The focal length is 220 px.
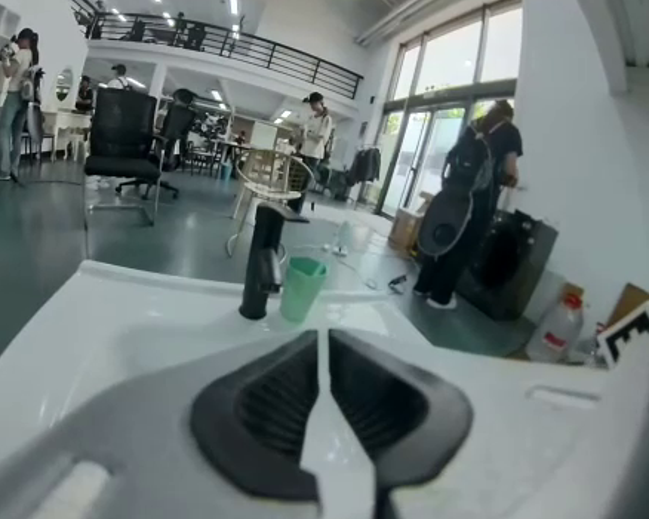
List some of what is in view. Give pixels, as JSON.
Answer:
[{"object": "faucet", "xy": [261, 263]}]

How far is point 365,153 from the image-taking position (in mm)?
4089

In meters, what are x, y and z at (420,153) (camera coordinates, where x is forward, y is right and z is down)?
(3.502, 1.725, -1.824)

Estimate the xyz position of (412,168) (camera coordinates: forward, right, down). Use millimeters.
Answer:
(3643, 1606, -1591)

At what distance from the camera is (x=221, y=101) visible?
5.535 metres

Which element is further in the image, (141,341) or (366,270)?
(366,270)

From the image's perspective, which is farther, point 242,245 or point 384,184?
point 384,184

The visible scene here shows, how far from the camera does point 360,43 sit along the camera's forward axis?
4.061m

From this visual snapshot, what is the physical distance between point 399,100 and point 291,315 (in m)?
5.098

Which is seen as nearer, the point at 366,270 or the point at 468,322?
the point at 468,322

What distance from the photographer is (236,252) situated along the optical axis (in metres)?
1.474

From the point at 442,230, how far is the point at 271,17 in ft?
19.829

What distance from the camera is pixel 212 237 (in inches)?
61.09

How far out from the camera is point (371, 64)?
4.186 meters

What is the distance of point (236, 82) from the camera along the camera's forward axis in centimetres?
388.7

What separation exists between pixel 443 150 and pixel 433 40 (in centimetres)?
254.6

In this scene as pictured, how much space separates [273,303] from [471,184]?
54.05 inches

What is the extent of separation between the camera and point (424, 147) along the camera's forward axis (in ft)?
11.234
